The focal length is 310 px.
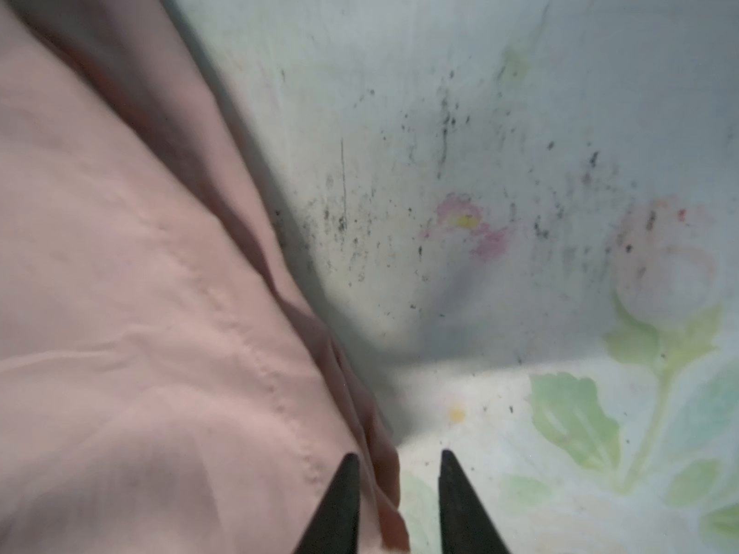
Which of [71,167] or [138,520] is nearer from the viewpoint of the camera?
[71,167]

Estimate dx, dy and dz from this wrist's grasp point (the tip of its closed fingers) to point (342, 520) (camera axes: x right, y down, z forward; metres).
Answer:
(-0.012, -0.004, -0.025)

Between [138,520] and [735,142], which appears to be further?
[138,520]

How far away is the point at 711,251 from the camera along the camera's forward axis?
0.096 meters

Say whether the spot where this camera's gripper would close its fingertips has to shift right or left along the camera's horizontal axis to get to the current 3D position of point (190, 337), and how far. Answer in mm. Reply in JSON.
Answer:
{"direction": "left", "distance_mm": 68}

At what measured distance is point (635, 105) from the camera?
0.091 m

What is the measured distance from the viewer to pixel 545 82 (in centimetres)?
9.3

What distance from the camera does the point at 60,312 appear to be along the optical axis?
4.40 inches

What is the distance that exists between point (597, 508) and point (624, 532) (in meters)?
0.018

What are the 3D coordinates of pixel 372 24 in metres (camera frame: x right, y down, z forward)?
(0.001, -0.071, 0.097)

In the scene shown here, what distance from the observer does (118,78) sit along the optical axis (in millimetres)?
100

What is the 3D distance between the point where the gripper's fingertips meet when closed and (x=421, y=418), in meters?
0.035

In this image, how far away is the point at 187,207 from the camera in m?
0.103

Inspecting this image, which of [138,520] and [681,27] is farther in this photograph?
[138,520]

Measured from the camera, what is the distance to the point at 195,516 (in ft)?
0.413

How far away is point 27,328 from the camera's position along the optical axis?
0.374ft

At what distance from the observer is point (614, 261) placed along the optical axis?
0.101 metres

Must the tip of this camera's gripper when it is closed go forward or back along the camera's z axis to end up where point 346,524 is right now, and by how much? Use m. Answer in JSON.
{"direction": "back", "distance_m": 0.024}

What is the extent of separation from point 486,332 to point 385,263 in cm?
4.4

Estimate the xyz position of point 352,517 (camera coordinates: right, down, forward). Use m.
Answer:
(-0.004, 0.054, 0.073)

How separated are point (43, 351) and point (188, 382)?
0.160 ft

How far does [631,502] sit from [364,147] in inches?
6.71

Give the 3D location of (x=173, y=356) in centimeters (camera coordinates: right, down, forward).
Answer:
(-6.7, 2.6, 11.4)

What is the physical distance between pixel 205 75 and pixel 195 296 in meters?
0.067

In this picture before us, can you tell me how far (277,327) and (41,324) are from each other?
0.078m
